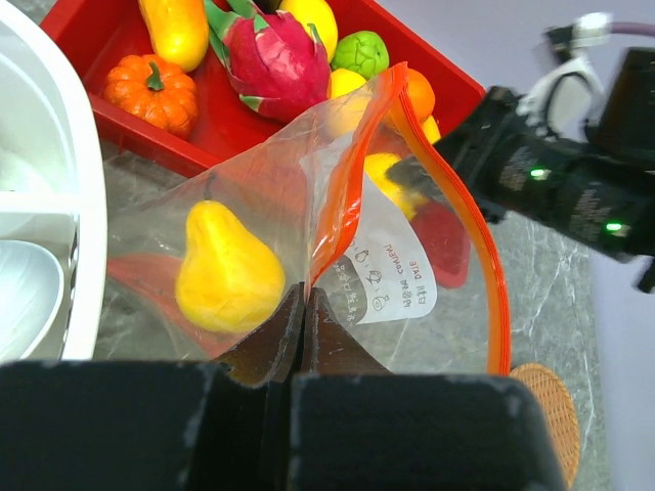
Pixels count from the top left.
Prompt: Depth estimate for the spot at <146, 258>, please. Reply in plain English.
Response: Relative to the camera, the spot at <146, 258> sits at a depth of 32.3 centimetres.

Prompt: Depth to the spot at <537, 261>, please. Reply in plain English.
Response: In this image, the depth of the spot at <537, 261> is roughly 64.4 centimetres.

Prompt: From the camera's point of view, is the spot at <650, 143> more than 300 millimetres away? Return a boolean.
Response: false

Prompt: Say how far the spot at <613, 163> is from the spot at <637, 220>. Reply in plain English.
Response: Measured point to point, the spot at <613, 163> and the spot at <637, 220> are 3.9 centimetres apart.

